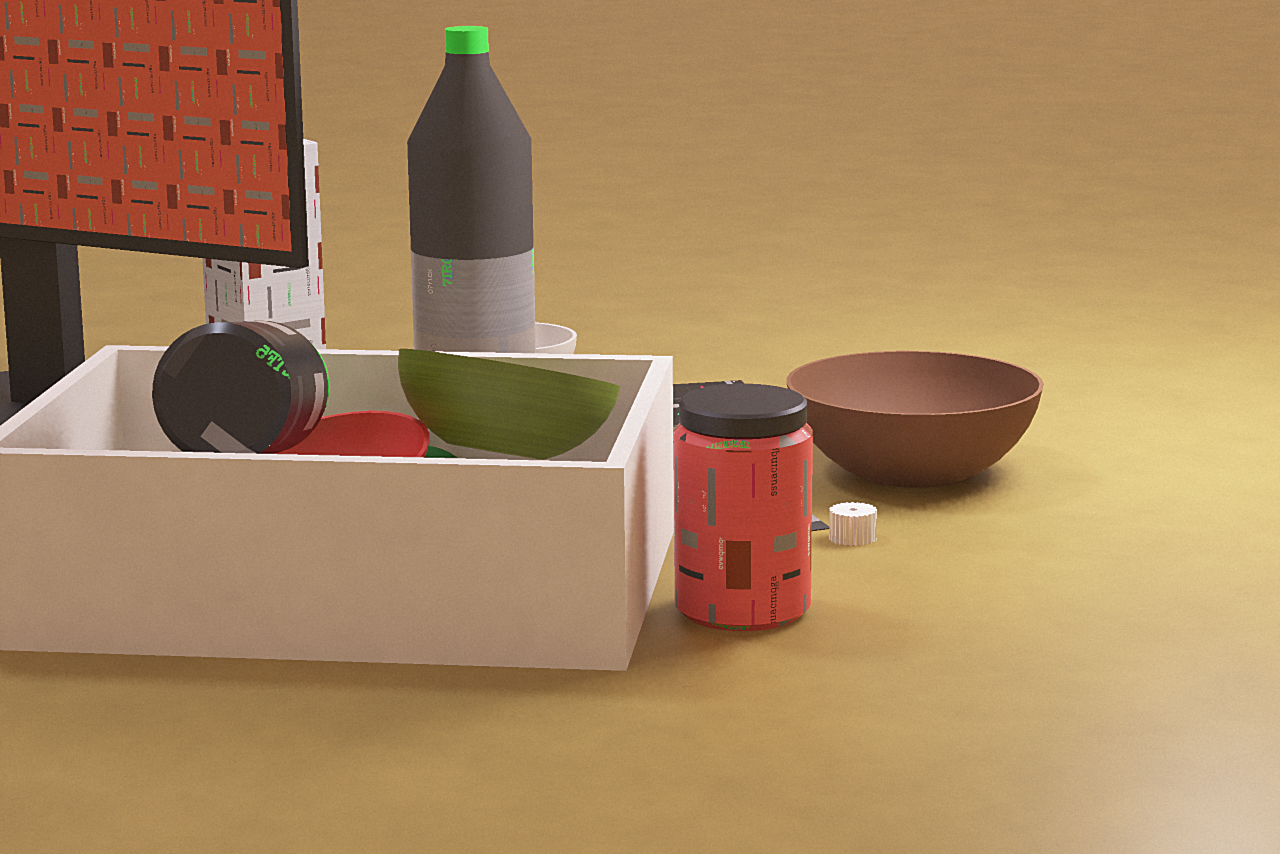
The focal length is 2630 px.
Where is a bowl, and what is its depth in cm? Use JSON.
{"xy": [503, 403], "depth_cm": 157.9}
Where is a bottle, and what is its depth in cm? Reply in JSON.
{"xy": [471, 210], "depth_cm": 183.3}
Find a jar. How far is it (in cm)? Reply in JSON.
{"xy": [240, 388], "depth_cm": 153.2}
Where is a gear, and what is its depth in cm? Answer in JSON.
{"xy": [853, 524], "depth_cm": 170.9}
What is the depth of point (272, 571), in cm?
150.5
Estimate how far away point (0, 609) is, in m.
1.531
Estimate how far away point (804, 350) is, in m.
2.226
